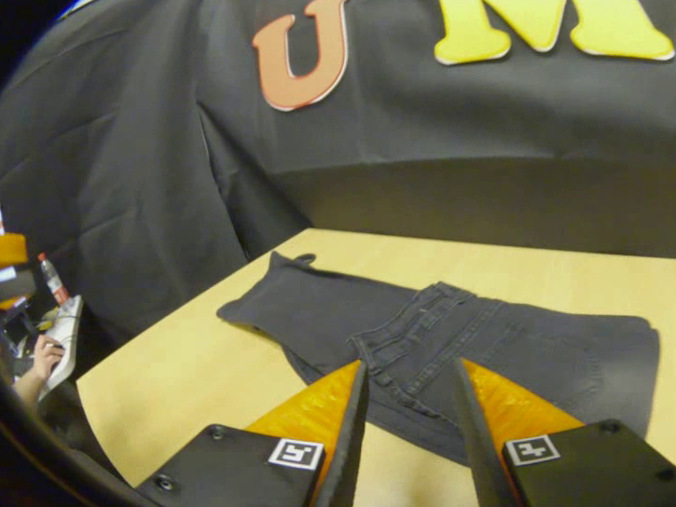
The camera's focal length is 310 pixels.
Prompt: Can you tell how far the jeans at x=461, y=348 is from the camera?
Response: The jeans at x=461, y=348 appears at a camera distance of 29.6 cm.

Prompt: Depth-wise, which is further back, the surface at x=310, y=188 or the surface at x=451, y=89?
Response: Given the surface at x=310, y=188 and the surface at x=451, y=89, the farther one from the lens is the surface at x=310, y=188.

Prompt: How far away does the surface at x=381, y=138 sit from the point where this was shot?
Response: The surface at x=381, y=138 appears at a camera distance of 56.0 cm.

Prompt: Estimate how far from the lens the surface at x=629, y=299 is.
Response: The range from the camera to the surface at x=629, y=299 is 27.6 cm.

Prompt: Is the surface at x=428, y=396 less than 50 cm out from the lens?
Response: yes

